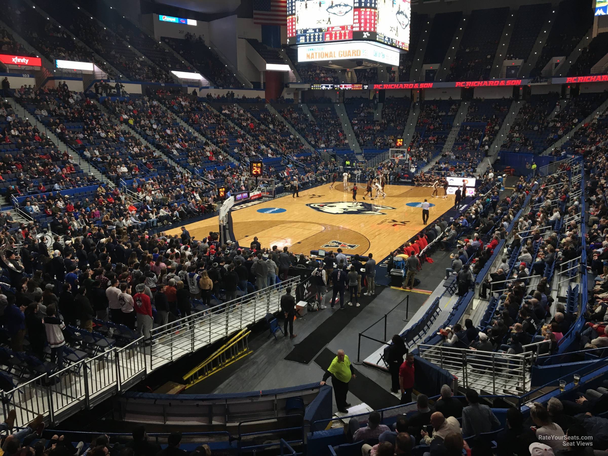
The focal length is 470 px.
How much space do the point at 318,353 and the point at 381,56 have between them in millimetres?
25022

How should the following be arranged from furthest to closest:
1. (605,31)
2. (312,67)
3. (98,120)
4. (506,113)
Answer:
(312,67) > (506,113) > (605,31) > (98,120)

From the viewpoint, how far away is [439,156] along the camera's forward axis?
144 feet

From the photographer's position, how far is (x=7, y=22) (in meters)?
32.9

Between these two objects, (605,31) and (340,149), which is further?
(340,149)

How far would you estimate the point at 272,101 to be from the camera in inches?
1935

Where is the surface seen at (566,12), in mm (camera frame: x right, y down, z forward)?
(25646, -21048, 45656)

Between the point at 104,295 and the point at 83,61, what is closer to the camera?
the point at 104,295

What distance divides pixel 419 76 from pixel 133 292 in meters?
47.0

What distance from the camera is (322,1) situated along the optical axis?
28.8m

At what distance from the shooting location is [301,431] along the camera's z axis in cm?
737

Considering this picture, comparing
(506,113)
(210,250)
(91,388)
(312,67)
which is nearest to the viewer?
(91,388)

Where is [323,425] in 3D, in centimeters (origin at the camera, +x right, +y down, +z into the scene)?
(31, 320, 757)

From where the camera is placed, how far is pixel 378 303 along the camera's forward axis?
14.2m

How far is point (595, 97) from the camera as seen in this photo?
40.8m

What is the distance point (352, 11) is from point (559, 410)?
27.5 metres

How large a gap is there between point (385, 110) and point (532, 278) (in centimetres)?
4232

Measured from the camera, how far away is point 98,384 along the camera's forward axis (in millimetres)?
7852

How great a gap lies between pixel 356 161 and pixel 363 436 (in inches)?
1590

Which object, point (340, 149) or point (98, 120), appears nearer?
point (98, 120)

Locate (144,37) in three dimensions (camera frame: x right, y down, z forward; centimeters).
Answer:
(-1476, -1760, 4325)

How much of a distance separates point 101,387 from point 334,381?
12.9ft

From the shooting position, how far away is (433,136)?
46875 mm
